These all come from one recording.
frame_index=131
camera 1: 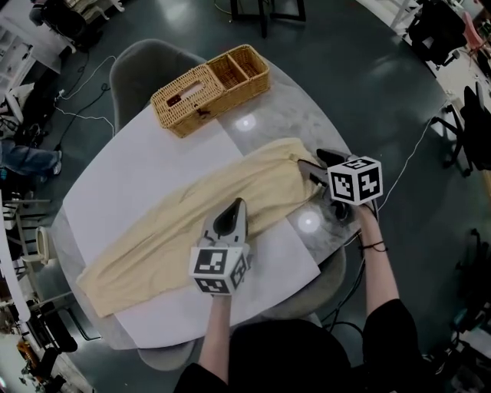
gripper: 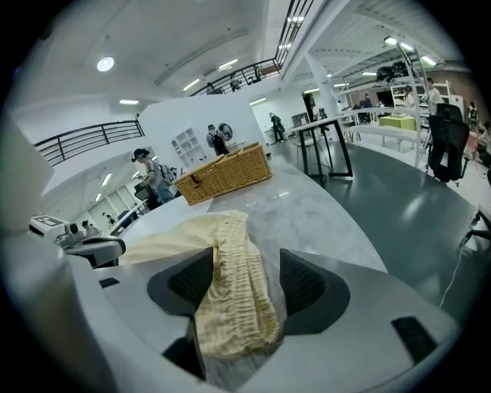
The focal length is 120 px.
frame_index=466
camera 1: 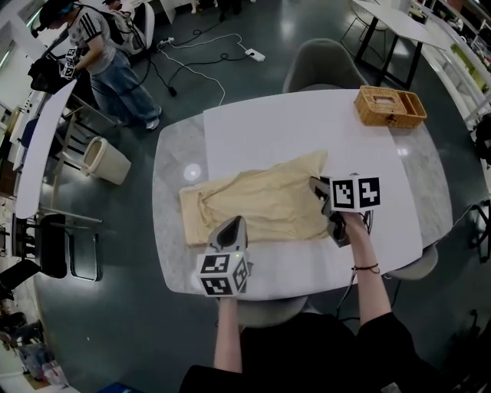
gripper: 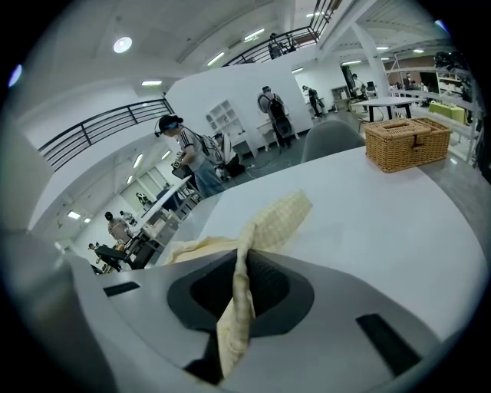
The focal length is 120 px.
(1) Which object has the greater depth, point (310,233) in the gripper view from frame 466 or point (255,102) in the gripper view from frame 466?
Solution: Point (255,102) in the gripper view from frame 466
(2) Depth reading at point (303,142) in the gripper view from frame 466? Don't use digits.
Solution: Two thousand six hundred twenty-five millimetres
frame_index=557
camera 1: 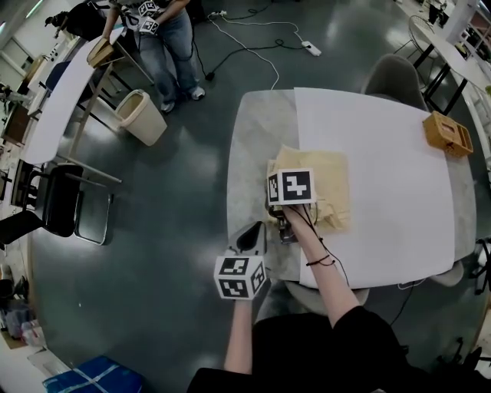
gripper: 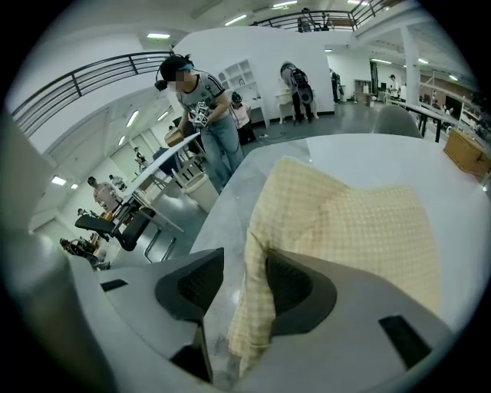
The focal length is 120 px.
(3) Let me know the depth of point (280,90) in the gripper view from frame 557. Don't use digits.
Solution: Two thousand four hundred twenty-six millimetres
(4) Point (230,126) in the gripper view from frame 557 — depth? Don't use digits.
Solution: One thousand thirteen millimetres
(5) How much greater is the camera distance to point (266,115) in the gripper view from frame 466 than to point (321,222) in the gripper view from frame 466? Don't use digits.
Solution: Two thousand eight hundred three millimetres
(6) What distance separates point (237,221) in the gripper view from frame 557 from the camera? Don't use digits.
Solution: Two hundred nineteen millimetres
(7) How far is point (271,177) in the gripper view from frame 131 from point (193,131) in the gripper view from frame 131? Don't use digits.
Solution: Four thousand thirty-three millimetres
